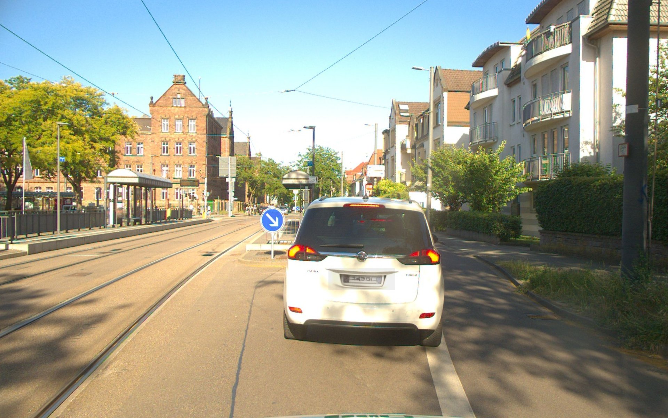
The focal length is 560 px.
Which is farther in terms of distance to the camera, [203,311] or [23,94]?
[23,94]

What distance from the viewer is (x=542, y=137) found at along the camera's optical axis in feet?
95.1

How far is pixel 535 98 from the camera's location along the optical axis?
2779 centimetres

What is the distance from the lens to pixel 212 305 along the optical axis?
8.75 meters

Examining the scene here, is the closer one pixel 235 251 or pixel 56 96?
pixel 235 251

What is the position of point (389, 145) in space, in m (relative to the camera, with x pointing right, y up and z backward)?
(6.40, 7.21, -71.31)

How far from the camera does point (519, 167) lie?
90.8 ft

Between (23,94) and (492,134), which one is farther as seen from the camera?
(23,94)

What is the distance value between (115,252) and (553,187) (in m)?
14.6

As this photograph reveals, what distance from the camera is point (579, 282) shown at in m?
8.44

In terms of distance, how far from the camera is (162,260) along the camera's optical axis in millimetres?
15890

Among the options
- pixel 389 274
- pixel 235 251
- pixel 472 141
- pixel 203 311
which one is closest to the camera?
pixel 389 274

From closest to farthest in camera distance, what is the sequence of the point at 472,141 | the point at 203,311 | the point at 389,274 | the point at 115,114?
1. the point at 389,274
2. the point at 203,311
3. the point at 472,141
4. the point at 115,114

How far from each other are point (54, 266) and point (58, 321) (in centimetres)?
757

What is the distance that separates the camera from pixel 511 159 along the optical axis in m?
34.5

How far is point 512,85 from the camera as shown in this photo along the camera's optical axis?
34209mm

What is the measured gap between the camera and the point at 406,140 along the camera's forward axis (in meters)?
63.9

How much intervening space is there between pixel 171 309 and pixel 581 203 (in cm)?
1243

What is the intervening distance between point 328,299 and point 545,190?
1472 cm

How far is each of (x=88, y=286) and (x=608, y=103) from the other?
21729 mm

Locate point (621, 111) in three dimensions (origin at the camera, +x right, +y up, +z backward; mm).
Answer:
(11918, 3797, -23713)

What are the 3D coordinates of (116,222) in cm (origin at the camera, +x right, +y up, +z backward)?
(-1278, -89, -3222)

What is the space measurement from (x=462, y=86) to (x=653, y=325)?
46.1 metres
